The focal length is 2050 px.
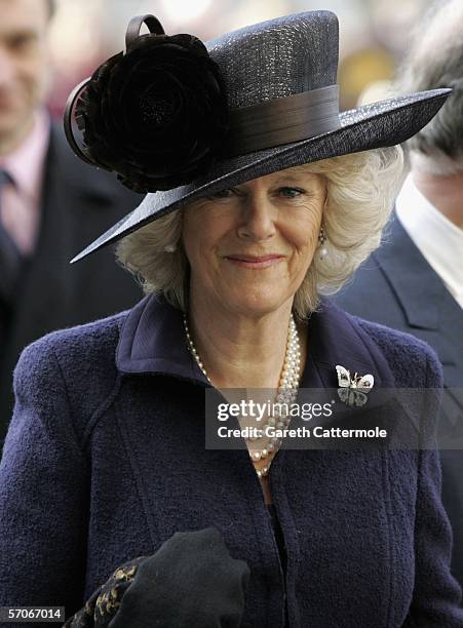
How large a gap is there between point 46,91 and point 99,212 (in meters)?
0.33

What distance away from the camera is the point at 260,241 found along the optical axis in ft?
11.0

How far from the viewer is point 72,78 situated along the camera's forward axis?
17.9ft

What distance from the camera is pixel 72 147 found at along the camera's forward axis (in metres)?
3.22

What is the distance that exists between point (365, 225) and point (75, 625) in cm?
108

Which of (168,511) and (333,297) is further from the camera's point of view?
(333,297)

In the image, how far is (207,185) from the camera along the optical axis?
10.3 feet

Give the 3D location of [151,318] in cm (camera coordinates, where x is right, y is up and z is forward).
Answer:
(-14, -1, 363)

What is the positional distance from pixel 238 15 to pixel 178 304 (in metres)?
3.18

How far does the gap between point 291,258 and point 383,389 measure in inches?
15.1

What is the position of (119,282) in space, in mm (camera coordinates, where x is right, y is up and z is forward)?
(-246, 69, 4492)

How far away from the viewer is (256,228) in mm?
3322

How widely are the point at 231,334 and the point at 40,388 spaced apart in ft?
1.32

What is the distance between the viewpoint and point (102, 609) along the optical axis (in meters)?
2.90

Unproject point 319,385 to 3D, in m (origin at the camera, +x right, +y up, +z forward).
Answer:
(0.16, -0.13, 3.71)

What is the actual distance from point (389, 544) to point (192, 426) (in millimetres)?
395

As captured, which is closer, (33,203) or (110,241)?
(110,241)

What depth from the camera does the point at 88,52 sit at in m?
5.51

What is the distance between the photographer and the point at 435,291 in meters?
4.43

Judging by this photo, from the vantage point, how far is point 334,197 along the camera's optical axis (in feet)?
11.8

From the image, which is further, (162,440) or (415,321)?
(415,321)
